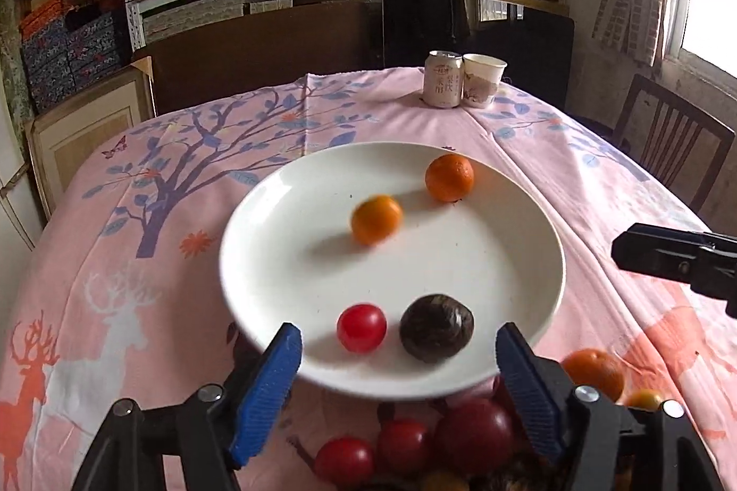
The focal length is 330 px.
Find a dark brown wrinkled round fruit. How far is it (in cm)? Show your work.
Location: (436, 328)
Opposite edges: (415, 357), (456, 300)
Size in pixels = sqrt((456 - 415)**2 + (357 - 300)**2) = 70 px
True size ~ 4.1 cm
Depth = focal length * true size / size in pixels = 330 * 4.1 / 70 = 19.3 cm
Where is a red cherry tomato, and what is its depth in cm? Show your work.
Location: (361, 327)
Opposite edges: (361, 303), (361, 354)
Size in pixels = 354 - 303 = 51 px
True size ~ 3.0 cm
Depth = focal length * true size / size in pixels = 330 * 3.0 / 51 = 19.4 cm
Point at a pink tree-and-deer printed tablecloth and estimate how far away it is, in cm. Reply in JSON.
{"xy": [137, 215], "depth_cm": 28.5}
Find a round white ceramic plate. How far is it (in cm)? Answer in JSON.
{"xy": [296, 268], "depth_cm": 24.1}
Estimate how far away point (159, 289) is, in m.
0.221
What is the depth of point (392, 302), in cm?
22.7
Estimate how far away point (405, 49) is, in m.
1.048
